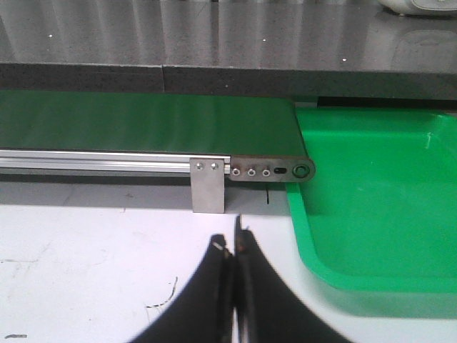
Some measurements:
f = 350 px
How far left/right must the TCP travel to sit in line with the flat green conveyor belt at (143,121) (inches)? 3.8 in to the left.
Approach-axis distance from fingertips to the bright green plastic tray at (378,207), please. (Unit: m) 0.243 m.
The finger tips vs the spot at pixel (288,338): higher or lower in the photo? Higher.
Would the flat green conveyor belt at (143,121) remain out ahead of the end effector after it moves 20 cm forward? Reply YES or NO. YES.
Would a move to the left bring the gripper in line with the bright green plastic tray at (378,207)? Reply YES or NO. NO.
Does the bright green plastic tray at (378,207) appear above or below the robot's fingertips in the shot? Above.
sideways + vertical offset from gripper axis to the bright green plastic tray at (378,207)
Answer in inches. 6.3 in to the right; 4.2 in down.
